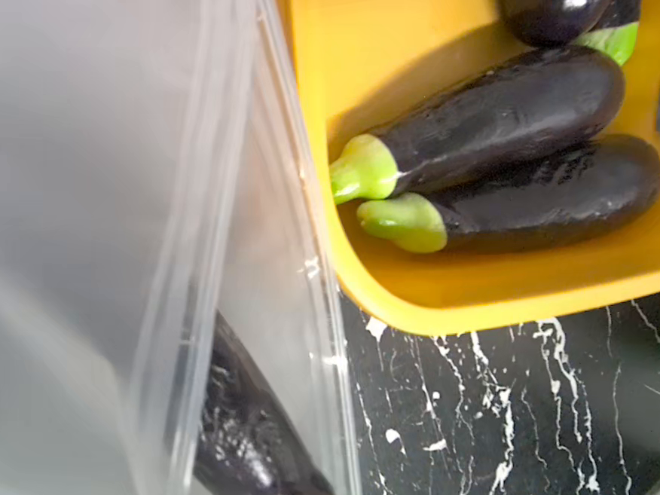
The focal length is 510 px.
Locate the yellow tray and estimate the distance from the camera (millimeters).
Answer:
(404, 1), 246 millimeters

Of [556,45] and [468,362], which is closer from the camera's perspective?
[556,45]

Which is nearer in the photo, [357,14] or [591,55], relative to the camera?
[357,14]

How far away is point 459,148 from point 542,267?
2.14 inches

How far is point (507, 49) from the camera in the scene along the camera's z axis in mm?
287

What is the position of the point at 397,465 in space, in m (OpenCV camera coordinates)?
(0.028, 0.099, 0.268)

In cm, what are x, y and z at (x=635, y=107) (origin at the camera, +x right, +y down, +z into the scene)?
(14.1, -6.5, 30.9)

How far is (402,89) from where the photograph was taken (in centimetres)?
24.9

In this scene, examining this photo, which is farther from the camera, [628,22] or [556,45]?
[628,22]

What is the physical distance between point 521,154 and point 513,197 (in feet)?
0.057

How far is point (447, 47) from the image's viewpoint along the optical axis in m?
0.264

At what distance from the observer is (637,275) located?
22.9 centimetres

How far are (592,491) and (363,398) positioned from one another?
0.619 ft

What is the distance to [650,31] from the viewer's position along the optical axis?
305 mm

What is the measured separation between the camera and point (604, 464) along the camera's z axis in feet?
1.216

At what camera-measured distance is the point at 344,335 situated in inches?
9.55

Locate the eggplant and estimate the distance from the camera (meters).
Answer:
[264, 478], 0.110 meters

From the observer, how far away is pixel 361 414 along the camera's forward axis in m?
0.252

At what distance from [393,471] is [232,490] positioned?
6.76 inches
